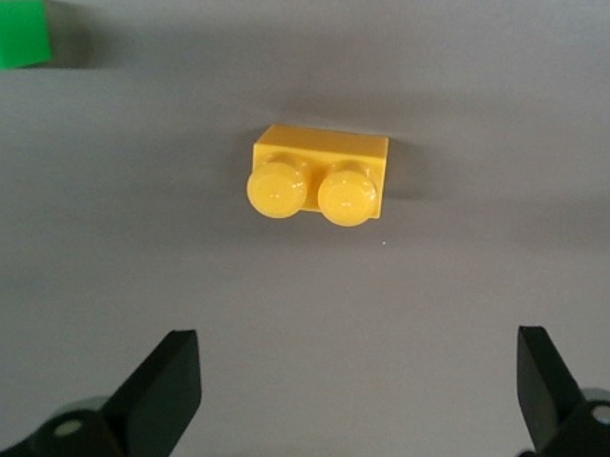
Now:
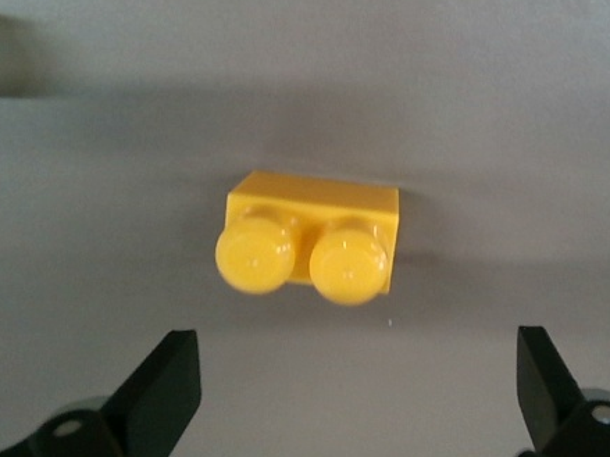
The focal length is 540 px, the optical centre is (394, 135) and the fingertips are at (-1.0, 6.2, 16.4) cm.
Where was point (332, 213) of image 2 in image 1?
[334, 158]
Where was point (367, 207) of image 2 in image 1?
[361, 153]
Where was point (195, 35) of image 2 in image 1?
[221, 15]
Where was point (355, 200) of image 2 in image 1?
[352, 148]
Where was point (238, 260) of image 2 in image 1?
[264, 194]
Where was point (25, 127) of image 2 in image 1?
[88, 92]
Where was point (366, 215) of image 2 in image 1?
[360, 160]
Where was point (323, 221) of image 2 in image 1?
[327, 164]
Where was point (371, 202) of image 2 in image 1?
[365, 149]
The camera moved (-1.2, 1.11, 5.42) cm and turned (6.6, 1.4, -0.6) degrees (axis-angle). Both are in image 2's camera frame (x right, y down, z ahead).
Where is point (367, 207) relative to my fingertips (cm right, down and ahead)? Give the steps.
In image 1: (361, 153)
Lens distortion: small
Corrected for the turn = (361, 153) rotated by (-6.6, -1.4, 0.6) degrees = (347, 215)
Parallax in x = 347 − 367 = -20 px
Pixels from centre = 347 − 394 = -47 px
Depth = (focal length × move right − pixels from centre × move ahead) ÷ parallax = (540 × (-1.2) − (-47) × 5.42) ÷ (-20) = (-648 − (-254.74)) ÷ (-20) = -393.26 ÷ (-20) = 19.7 cm
Right of the camera = (x − centre x) × depth ÷ focal length = (367 − 394) × 19.7 ÷ 540 = -1.0 cm
Down from the camera = (y − centre y) × depth ÷ focal length = (207 − 135) × 19.7 ÷ 540 = 2.6 cm
From the fingertips = (right, down, depth) − fingertips = (-1.0, 2.6, 19.7) − (-1.0, 6.2, 16.4) = (0.0, -3.6, 3.3) cm
Is that point where the fingertips would close? no
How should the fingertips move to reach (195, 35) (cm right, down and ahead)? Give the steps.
In image 1: (221, 15)
Lens distortion: small
Corrected for the turn = (221, 15) rotated by (-6.6, -1.4, 0.6) degrees = (211, 76)
Parallax in y = 76 − 35 = 41 px
Pixels from centre = 76 − 135 = -59 px
Depth = (focal length × move down − pixels from centre × move ahead) ÷ parallax = (540 × 1.11 − (-59) × 5.42) ÷ 41 = (599.4 − (-319.78)) ÷ 41 = 919.18 ÷ 41 = 22.4 cm
Right of the camera = (x − centre x) × depth ÷ focal length = (195 − 394) × 22.4 ÷ 540 = -8.3 cm
Down from the camera = (y − centre y) × depth ÷ focal length = (35 − 135) × 22.4 ÷ 540 = -4.1 cm
From the fingertips = (right, down, depth) − fingertips = (-8.3, -4.1, 22.4) − (-1.0, 6.2, 16.4) = (-7.3, -10.3, 6.0) cm
Is that point where the fingertips would close? no
